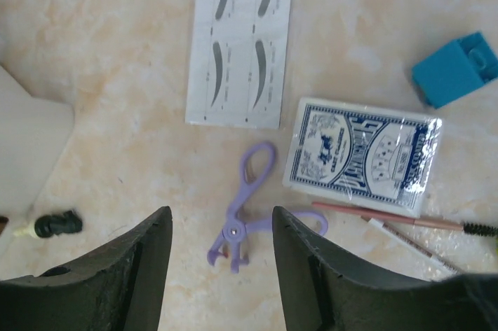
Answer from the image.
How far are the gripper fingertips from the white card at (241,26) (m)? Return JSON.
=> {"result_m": 0.164}
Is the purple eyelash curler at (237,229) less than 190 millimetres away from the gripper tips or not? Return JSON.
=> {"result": true}
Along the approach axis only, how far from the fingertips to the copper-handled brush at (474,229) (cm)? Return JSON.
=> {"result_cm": 1.4}
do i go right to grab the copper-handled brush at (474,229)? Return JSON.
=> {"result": true}
